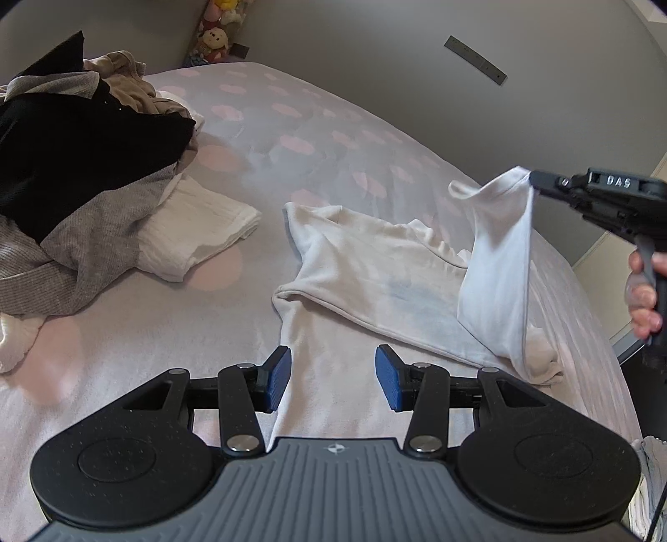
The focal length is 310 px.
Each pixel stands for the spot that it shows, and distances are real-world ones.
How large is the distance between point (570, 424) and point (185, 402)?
0.344 feet

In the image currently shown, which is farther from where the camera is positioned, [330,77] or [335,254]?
[330,77]

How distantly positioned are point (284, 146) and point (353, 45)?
149.8 centimetres

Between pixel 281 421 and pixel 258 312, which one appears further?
pixel 258 312

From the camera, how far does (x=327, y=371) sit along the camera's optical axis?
9.88 inches

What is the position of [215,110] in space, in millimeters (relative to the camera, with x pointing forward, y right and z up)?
(486, -222, 310)

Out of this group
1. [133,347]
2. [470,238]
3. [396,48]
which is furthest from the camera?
[396,48]

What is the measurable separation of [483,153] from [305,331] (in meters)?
1.938

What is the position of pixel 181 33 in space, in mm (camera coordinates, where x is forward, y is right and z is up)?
(1220, -894, 1419)

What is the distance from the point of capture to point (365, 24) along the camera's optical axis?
1356 millimetres

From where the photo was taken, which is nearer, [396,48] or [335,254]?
[335,254]

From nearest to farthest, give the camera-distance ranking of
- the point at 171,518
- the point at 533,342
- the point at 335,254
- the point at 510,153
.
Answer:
the point at 171,518
the point at 335,254
the point at 533,342
the point at 510,153

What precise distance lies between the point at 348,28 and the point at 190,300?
6.148 feet

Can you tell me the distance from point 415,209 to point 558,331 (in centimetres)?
43.8

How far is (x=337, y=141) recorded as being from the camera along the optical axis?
626 mm

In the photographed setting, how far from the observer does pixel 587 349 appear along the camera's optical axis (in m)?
0.632

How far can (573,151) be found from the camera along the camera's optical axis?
5.111 feet

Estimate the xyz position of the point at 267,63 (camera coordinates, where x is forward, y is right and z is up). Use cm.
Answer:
(158.0, -43.1, 134.1)

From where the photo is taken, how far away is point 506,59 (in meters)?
1.328

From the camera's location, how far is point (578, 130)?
4.797 feet

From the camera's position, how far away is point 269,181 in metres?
0.403

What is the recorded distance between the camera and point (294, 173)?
0.447m

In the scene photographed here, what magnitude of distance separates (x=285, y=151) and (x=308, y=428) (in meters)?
0.421
